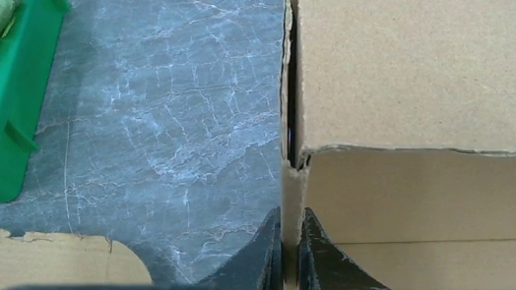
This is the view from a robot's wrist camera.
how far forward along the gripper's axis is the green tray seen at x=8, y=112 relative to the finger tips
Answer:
4.0 inches.
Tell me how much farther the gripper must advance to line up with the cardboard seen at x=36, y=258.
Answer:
0.9 inches.
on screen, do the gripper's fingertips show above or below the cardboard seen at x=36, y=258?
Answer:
Above.
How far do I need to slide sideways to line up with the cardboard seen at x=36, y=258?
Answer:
5.9 inches to the left.
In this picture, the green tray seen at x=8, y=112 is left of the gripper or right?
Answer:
Left.
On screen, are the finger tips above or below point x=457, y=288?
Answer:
Above.
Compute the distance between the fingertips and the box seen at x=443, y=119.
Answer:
3.2 inches.
